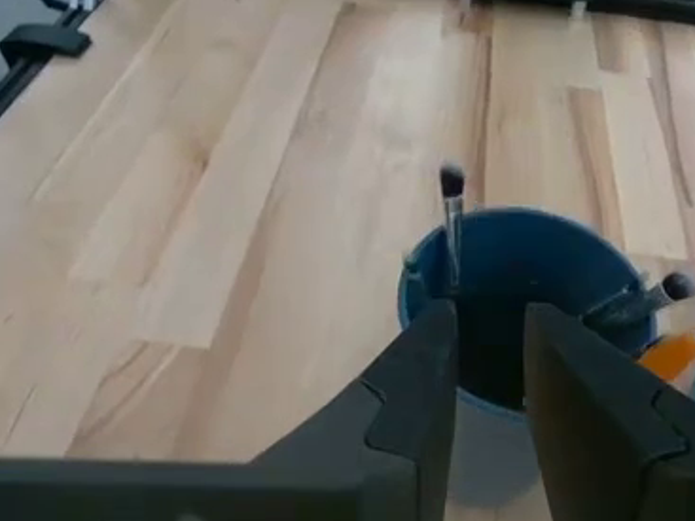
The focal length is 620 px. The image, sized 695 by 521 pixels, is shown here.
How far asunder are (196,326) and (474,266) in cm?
17.1

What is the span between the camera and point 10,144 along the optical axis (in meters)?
0.435

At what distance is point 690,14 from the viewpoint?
540mm

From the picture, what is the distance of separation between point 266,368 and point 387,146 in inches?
7.39

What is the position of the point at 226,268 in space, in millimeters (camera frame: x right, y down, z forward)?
(-67, 4, 365)

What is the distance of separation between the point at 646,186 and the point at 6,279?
1.307 ft

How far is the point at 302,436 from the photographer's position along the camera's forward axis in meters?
0.062

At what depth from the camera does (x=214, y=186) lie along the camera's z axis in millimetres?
407

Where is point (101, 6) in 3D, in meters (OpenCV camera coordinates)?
(-0.202, -0.212, 0.548)

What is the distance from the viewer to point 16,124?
17.68 inches

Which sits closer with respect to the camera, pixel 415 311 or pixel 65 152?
pixel 415 311

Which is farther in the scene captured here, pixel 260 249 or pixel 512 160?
pixel 512 160

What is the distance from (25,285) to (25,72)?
205 millimetres

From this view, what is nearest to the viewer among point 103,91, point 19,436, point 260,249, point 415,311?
point 415,311

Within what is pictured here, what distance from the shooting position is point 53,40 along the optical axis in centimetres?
49.9

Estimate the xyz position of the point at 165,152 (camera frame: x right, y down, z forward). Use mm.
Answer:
(-118, -71, 429)

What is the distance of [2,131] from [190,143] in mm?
121

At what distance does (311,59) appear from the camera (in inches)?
19.72

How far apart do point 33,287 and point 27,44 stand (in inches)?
9.24

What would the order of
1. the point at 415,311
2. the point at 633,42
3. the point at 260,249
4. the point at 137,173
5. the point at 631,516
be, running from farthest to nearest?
the point at 633,42, the point at 137,173, the point at 260,249, the point at 415,311, the point at 631,516

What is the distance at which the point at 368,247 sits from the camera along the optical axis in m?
0.373

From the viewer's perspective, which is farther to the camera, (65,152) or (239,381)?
(65,152)

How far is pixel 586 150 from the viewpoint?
0.428 m
